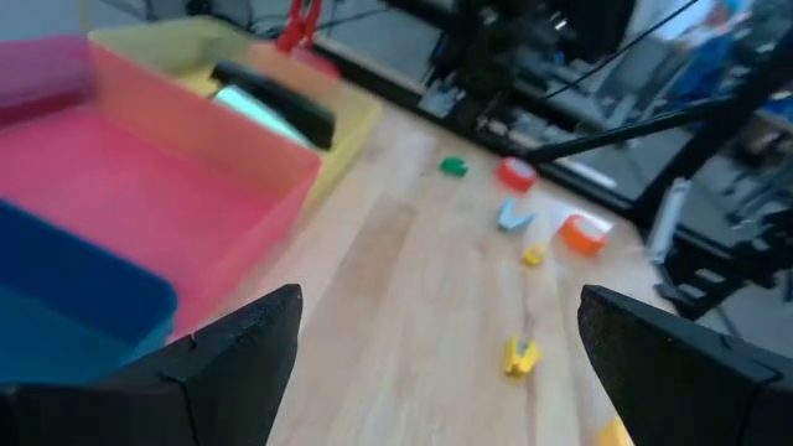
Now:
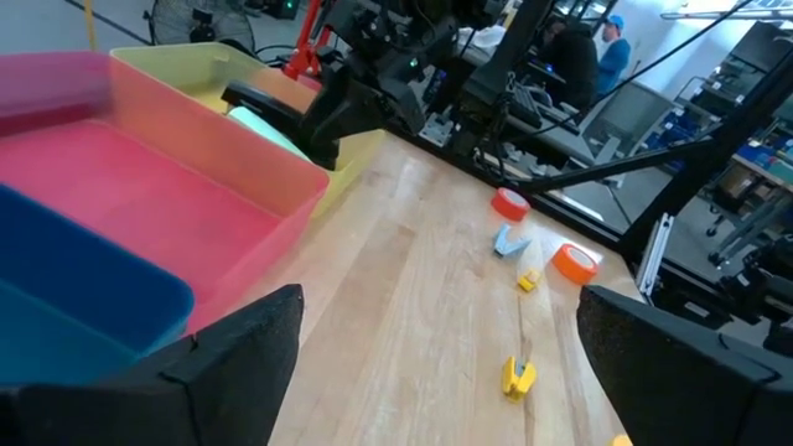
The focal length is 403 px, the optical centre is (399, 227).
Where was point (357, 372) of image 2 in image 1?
[355, 358]
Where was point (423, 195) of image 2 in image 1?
[424, 169]
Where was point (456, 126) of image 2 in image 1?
[459, 95]
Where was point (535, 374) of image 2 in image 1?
[538, 353]
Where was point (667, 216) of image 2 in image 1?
[679, 180]
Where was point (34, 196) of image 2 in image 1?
[20, 193]
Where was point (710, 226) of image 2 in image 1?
[728, 184]
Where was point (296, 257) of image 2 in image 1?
[292, 242]
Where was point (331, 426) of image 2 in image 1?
[328, 415]
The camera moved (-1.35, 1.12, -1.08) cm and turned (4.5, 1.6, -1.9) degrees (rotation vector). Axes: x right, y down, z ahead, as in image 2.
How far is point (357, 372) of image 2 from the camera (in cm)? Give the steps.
Same point in image 1: (355, 358)
Lens distortion: small
Corrected for the turn = (355, 358) rotated by (-4.5, -1.6, 1.9) degrees = (337, 393)
Disparity in y = 393 - 372 = 21 px
Pixels from centre = 393 - 227 = 166 px
Depth = (focal length × move down - pixels from centre × move ahead) / disparity = (403 × 1.12 - 166 × (-1.08)) / 21 = (451.36 - (-179.28)) / 21 = 630.64 / 21 = 30.0 cm
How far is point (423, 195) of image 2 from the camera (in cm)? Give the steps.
Same point in image 1: (424, 169)
Lens distortion: small
Corrected for the turn = (424, 169) rotated by (-4.5, -1.6, 1.9) degrees = (414, 202)
Disparity in x = 414 - 423 = -9 px, too small to triangulate
Estimated depth ≈ 58.9 cm
